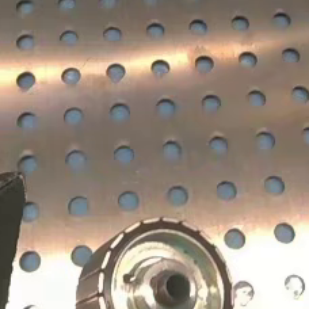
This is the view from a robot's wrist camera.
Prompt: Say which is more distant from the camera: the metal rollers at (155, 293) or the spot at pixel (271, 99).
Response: spot at pixel (271, 99)

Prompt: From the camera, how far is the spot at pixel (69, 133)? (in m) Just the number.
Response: 0.192

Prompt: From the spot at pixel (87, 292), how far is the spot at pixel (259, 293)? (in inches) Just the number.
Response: 2.3

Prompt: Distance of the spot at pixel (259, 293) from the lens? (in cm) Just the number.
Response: 17.6

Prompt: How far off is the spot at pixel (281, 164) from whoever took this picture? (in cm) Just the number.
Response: 19.1

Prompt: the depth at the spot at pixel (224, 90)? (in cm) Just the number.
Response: 20.0

